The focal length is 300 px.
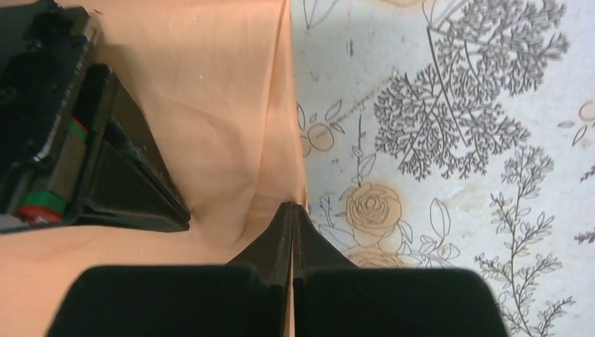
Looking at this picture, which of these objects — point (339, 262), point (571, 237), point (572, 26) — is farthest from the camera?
point (571, 237)

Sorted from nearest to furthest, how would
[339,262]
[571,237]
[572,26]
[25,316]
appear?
1. [339,262]
2. [572,26]
3. [571,237]
4. [25,316]

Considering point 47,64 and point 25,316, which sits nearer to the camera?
point 47,64

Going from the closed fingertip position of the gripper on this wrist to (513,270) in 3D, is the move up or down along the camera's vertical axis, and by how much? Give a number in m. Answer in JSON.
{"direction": "down", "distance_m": 0.028}

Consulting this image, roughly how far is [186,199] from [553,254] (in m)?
0.18

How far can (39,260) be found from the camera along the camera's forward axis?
190 millimetres

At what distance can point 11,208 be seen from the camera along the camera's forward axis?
72 millimetres

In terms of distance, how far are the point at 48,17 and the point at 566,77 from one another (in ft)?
0.59

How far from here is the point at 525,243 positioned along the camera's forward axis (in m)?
0.13

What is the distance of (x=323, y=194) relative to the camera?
146mm

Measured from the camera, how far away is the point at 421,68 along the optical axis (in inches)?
4.61

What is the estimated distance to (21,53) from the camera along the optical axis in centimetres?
8.7

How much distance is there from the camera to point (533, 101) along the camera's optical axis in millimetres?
113

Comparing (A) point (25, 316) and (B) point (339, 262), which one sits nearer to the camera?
(B) point (339, 262)

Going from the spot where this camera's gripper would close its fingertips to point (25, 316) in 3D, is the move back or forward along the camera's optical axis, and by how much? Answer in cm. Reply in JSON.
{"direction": "forward", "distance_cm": 5.8}

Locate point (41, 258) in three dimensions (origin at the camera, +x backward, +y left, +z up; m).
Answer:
(-0.189, 0.164, -0.055)

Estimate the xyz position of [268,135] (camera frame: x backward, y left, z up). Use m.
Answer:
(-0.138, 0.014, 0.016)

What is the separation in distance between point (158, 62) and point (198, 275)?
0.13 metres

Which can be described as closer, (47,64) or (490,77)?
(47,64)

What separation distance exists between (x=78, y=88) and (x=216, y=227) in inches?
3.75

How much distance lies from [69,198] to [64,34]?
0.06 m

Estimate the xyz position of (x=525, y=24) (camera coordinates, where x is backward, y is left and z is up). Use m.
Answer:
(-0.105, -0.080, 0.052)

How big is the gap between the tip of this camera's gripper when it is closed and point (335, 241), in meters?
0.03

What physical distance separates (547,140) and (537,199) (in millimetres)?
26

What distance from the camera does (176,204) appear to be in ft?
0.49

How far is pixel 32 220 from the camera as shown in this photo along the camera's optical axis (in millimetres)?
78

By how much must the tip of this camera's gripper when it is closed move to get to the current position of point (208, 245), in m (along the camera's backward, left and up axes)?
(-0.022, 0.050, -0.023)
